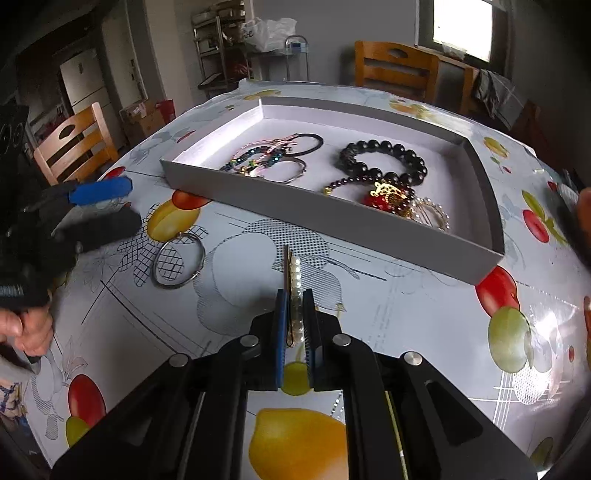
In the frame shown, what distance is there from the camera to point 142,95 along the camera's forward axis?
1941 mm

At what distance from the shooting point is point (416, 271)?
5.32 inches

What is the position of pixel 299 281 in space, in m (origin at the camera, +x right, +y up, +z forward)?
(0.004, -0.023, 0.135)

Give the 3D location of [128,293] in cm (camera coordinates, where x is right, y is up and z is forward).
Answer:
(-12.5, -3.9, 13.7)

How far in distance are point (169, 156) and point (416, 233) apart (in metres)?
0.221

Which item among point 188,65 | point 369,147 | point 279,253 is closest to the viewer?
point 279,253

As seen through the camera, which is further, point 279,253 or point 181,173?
point 181,173

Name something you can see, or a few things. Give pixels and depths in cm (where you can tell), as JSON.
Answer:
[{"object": "pearl clip", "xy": [294, 273], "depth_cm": 13.7}, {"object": "table", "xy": [425, 318], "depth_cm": 11.5}, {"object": "black bead bracelet", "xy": [384, 159]}, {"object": "gray tray", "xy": [332, 218], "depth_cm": 14.2}]

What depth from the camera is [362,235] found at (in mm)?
141

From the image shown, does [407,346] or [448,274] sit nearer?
[407,346]

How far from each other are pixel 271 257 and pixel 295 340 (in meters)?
0.059

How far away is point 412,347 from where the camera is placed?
10.5 centimetres

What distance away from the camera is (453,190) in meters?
0.182

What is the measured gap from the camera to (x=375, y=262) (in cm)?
14.2

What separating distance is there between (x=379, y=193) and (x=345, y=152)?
2.61 inches

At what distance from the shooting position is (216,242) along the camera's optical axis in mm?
163

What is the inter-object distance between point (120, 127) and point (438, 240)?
11.880 feet

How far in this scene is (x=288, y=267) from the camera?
0.141m
